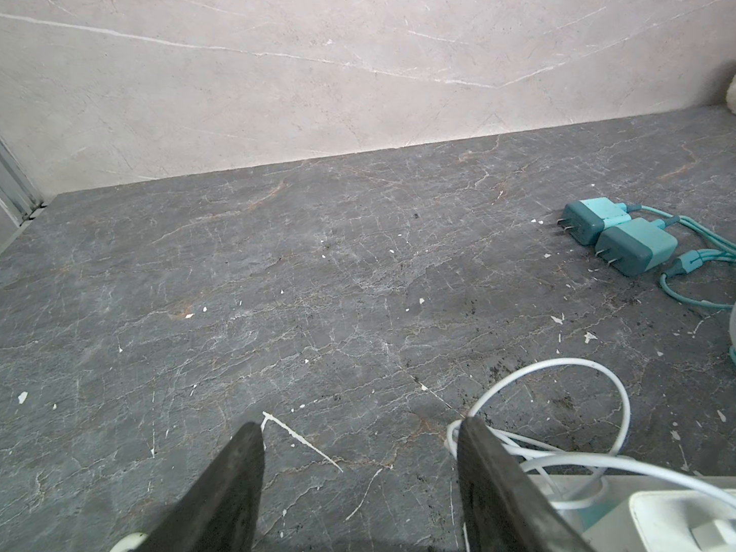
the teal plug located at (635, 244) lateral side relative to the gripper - right
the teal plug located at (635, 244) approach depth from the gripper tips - 20.5 centimeters
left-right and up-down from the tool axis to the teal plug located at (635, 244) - 24.6 centimeters right / 4.2 centimeters down
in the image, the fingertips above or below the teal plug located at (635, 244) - below
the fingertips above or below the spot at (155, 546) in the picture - above
